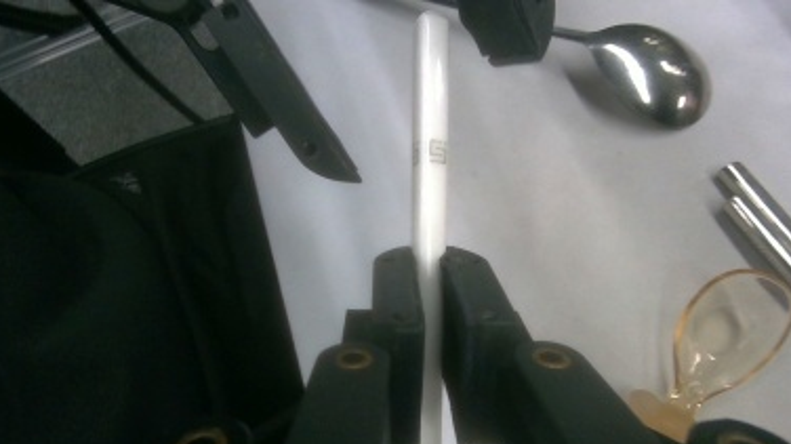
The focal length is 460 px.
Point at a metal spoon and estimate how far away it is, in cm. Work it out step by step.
Location: (655, 72)
Endpoints: (615, 86), (665, 32)
Size in the image = sqrt((665 - 615)**2 + (86 - 32)**2) = 74 px
Physical size ~ 2.7 cm
Distance from the camera = focal length * physical size / size in the image = 460 * 2.7 / 74 = 16.8 cm
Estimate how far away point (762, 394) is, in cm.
14.7
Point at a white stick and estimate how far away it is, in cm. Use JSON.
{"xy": [432, 47], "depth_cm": 8.6}
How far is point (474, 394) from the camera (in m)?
0.073
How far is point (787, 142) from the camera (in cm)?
16.9
